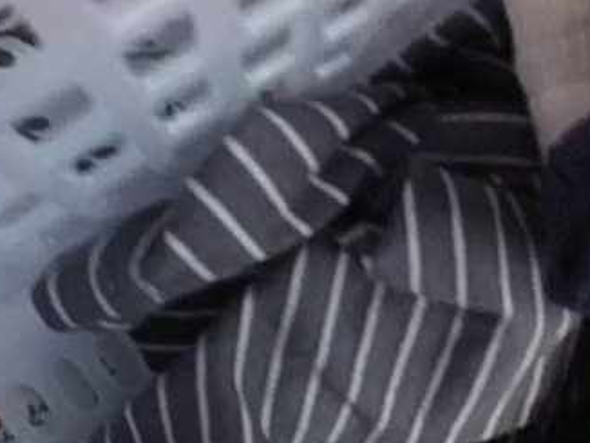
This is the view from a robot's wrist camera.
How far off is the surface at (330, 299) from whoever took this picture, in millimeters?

85 millimeters

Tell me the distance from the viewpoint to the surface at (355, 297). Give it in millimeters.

85 millimeters

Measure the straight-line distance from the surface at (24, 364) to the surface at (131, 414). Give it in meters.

0.024 meters

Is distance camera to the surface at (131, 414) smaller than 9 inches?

yep

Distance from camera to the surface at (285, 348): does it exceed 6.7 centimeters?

yep

